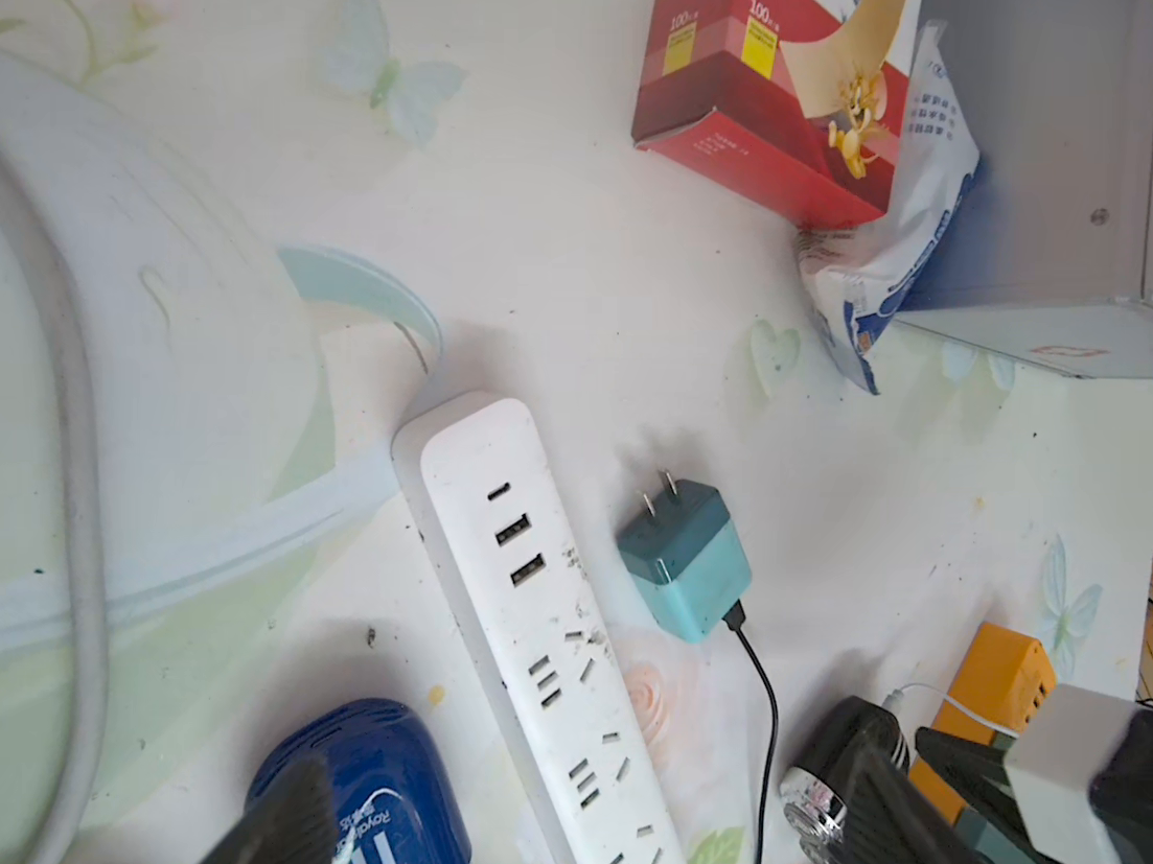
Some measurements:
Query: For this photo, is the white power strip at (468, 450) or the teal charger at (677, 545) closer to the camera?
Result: The white power strip
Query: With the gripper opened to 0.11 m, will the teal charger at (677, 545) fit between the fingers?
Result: Yes
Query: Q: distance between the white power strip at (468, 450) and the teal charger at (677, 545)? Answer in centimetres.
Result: 9.6 cm
